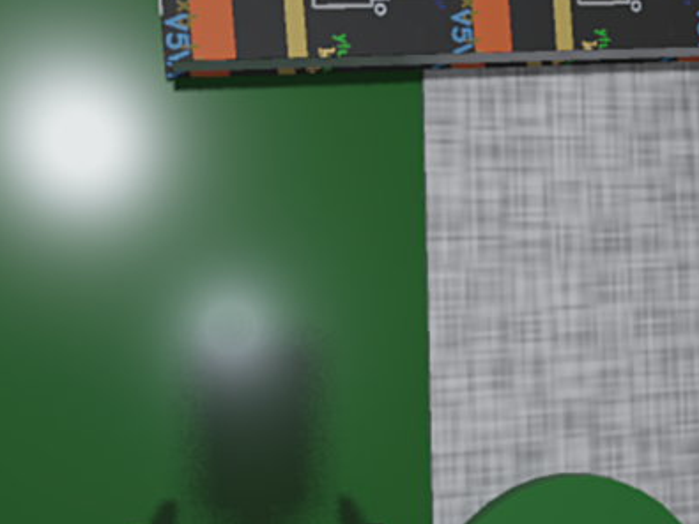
Let me know the depth of the surface at column 664, row 165. 8.4 in.
The surface at column 407, row 48 to the surface at column 414, row 493, how far? 5.0 in.
i need the depth for the surface at column 257, row 491 6.9 in.
distance from camera to the surface at column 645, row 202? 8.3 in.
Judging from the image, how far is the surface at column 370, row 353 from the surface at column 664, row 165? 4.4 in.
How long would a straight line from the surface at column 257, row 491 to the surface at column 645, row 202 be? 5.9 in.
Find the distance between the surface at column 414, row 493 and the camera. 7.5 in.
How far into the scene is the surface at column 234, row 197, counting from the camera? 6.8 in.
